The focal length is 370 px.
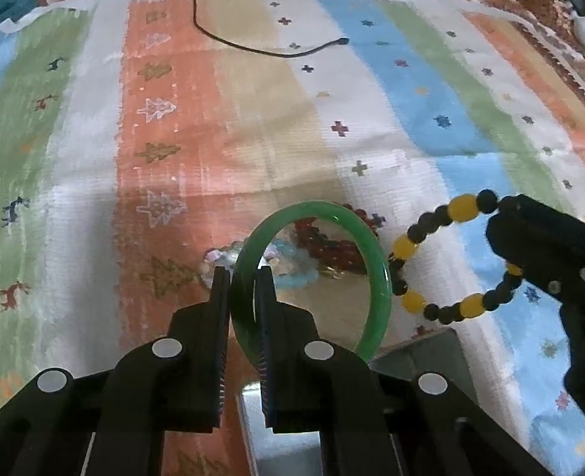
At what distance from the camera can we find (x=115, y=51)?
39.1cm

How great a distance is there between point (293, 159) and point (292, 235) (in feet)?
0.27

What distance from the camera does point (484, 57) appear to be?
0.53 meters

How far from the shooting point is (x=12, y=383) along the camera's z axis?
202mm

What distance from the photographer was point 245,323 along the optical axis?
4.51 inches

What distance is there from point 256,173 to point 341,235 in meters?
0.10

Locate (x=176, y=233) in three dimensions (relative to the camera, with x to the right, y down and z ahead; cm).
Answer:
(-9.4, -0.3, 29.1)

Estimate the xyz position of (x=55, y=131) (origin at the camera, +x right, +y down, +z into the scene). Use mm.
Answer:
(-248, -107, 317)

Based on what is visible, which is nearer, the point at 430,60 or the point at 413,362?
the point at 413,362

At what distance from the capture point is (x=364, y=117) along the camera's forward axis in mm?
391

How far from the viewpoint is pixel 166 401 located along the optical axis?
0.07 metres

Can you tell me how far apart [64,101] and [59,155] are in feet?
0.30

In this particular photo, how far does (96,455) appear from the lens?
48 millimetres

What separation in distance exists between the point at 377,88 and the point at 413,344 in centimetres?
32.7

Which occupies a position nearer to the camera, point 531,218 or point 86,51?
point 531,218

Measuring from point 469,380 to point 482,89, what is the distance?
44.4cm

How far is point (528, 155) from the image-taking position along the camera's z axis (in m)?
0.42

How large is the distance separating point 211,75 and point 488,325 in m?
0.39

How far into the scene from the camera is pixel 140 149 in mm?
323

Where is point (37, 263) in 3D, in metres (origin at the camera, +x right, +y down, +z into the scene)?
(-0.207, 0.027, 0.251)

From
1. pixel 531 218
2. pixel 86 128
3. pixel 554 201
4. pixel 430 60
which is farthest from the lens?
pixel 430 60

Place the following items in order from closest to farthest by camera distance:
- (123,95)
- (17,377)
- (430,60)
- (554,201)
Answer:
(17,377)
(123,95)
(554,201)
(430,60)

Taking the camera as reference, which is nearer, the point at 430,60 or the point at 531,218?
the point at 531,218
